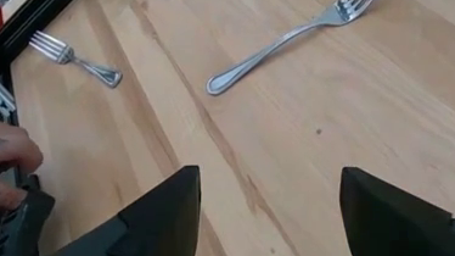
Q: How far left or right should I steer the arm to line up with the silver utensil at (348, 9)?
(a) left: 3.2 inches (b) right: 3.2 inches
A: b
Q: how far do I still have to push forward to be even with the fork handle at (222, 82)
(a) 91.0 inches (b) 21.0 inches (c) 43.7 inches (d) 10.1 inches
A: d
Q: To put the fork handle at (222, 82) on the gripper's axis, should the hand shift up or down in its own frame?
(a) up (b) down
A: b
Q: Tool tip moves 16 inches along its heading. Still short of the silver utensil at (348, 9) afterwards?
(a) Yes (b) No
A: b
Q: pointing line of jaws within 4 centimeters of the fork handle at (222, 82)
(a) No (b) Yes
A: a
